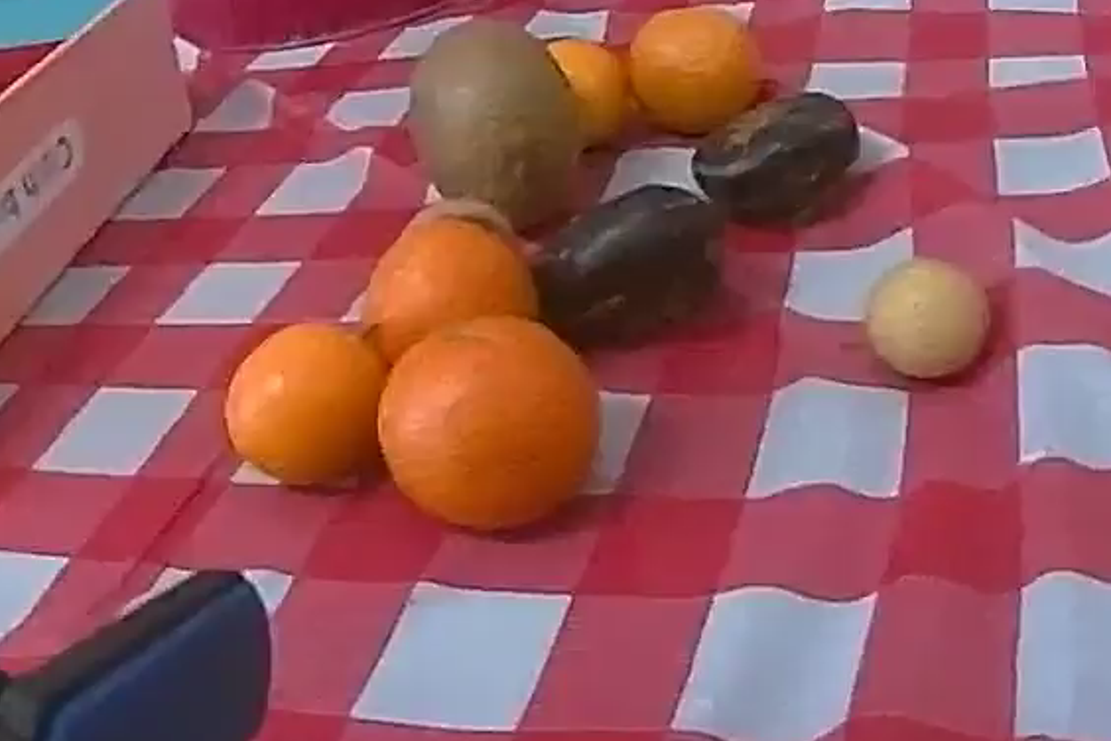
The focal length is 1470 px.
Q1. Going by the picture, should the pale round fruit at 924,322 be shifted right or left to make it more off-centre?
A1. right

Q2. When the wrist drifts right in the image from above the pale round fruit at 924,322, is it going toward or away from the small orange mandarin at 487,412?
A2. away from

